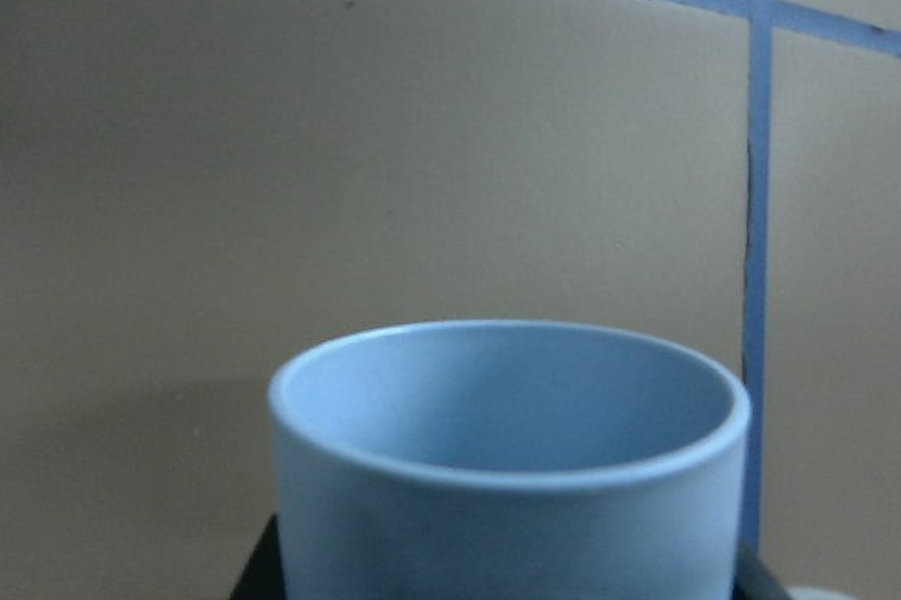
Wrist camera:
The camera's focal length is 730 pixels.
Distance of the cup located at (500, 484) from the gripper fingertips (centimeters)? A rough figure will do. ~6cm
